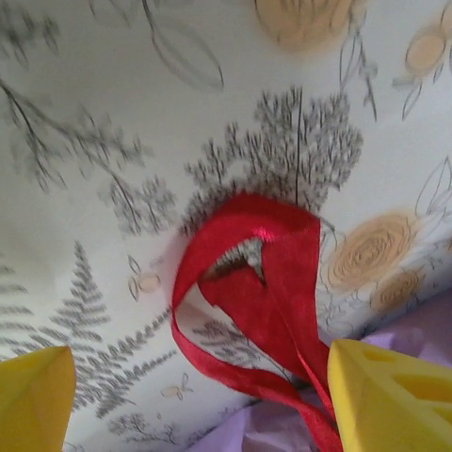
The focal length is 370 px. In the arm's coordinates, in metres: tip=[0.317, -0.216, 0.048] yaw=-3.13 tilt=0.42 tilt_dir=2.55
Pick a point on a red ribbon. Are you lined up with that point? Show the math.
Red ribbon: at (268, 283)
Where the gripper would land: (162, 274)
Error right in the picture ≈ 0.037 m
Error up in the picture ≈ -0.012 m
Picture right, in the arm's axes = (cos(yaw), sin(yaw)) = (cos(-3.13), sin(-3.13)) = (-1.000, -0.012)
Picture up, in the arm's axes = (-sin(yaw), cos(yaw)) = (0.012, -1.000)
Move = error right × picture right + error up × picture up = 0.037 × (-1.000, -0.012) + (-0.012) × (0.012, -1.000) = (-0.037, 0.012) m
Target = tip + move = (0.317, -0.216) + (-0.037, 0.012) = (0.280, -0.204) m
Length of the move = √((-0.037)² + 0.012²) = 0.039 m
Lined up (within 0.02 m)? 0.039 ≥ 0.02, so no
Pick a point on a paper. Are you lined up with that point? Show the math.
Paper: at (443, 325)
Where the gripper would land: (162, 274)
Error right in the picture ≈ 0.122 m
Error up in the picture ≈ -0.055 m
Picture right, in the arm's axes = (cos(yaw), sin(yaw)) = (cos(-3.13), sin(-3.13)) = (-1.000, -0.012)
Picture up, in the arm's axes = (-sin(yaw), cos(yaw)) = (0.012, -1.000)
Move = error right × picture right + error up × picture up = 0.122 × (-1.000, -0.012) + (-0.055) × (0.012, -1.000) = (-0.123, 0.054) m
Target = tip + move = (0.317, -0.216) + (-0.123, 0.054) = (0.194, -0.162) m
Length of the move = √((-0.123)² + 0.054²) = 0.134 m
Lined up (within 0.02 m)? 0.134 ≥ 0.02, so no
